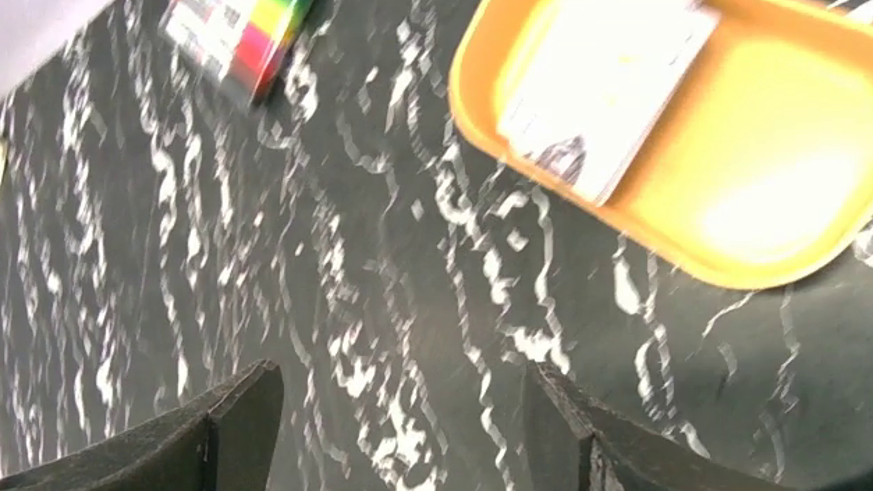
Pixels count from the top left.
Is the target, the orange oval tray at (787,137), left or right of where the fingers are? Right.
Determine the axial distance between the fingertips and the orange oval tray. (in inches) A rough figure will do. Roughly 5 in.
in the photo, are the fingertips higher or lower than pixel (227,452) Higher.
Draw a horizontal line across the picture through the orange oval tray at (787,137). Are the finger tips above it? No.
